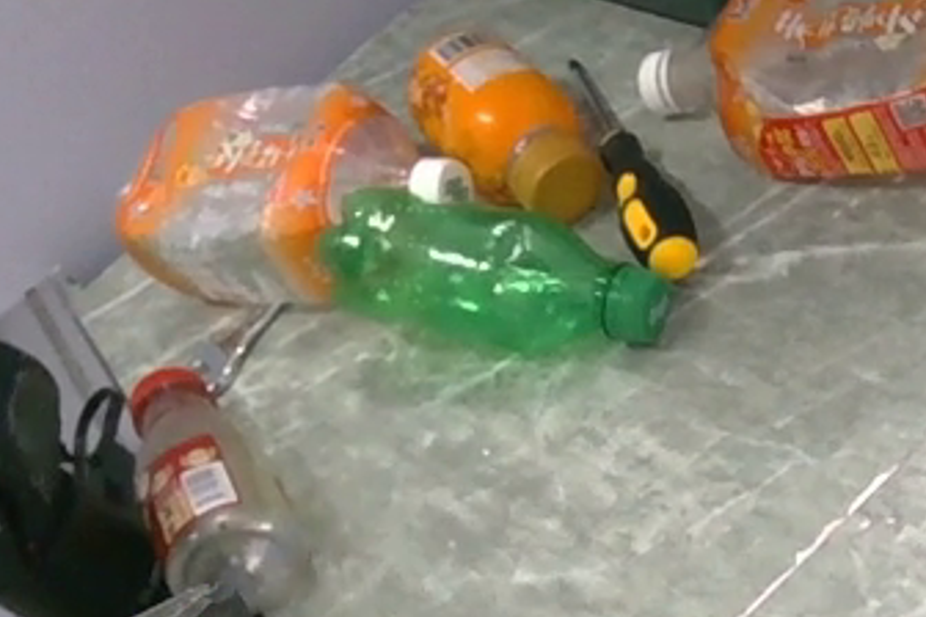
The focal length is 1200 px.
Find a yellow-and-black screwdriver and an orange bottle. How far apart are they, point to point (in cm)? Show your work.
Yellow-and-black screwdriver: pixel (654, 210), depth: about 51.4 cm
Orange bottle: pixel (500, 119), depth: about 55.9 cm
Difference in the image plane: about 8.9 cm
Depth difference = 55.9 - 51.4 = 4.5 cm
Total distance = sqrt(difference in the image plane^2 + depth difference^2) = sqrt(8.9^2 + 4.5^2) = 10.0 cm
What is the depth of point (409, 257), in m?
0.516
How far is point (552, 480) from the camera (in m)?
0.491
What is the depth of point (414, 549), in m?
0.501
